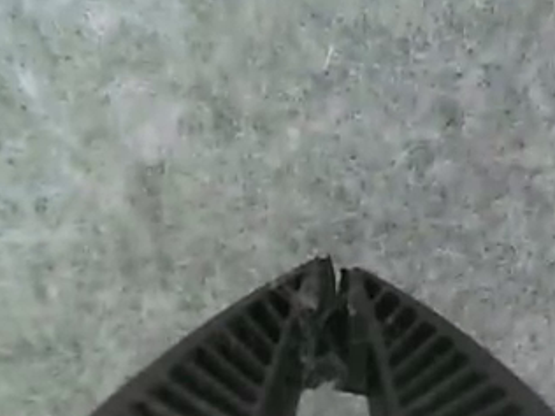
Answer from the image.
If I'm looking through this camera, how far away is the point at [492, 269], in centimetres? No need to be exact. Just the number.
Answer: 16
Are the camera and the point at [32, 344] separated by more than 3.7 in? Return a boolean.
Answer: True
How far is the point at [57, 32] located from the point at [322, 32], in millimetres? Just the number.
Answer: 50
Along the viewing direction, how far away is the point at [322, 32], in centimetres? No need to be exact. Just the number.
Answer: 16
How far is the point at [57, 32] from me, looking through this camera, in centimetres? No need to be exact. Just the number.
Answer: 15
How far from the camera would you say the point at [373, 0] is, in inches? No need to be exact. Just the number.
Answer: 6
